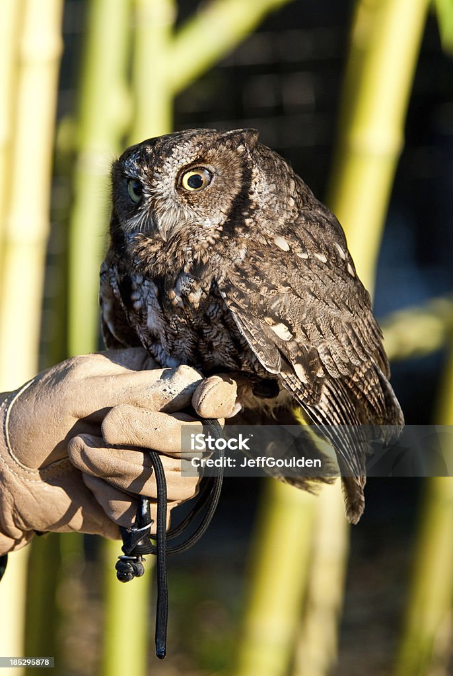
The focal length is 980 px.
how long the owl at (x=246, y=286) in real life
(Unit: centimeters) 21.5 cm
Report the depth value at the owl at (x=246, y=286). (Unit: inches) 18.4 in
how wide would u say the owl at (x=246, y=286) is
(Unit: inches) 4.5 in
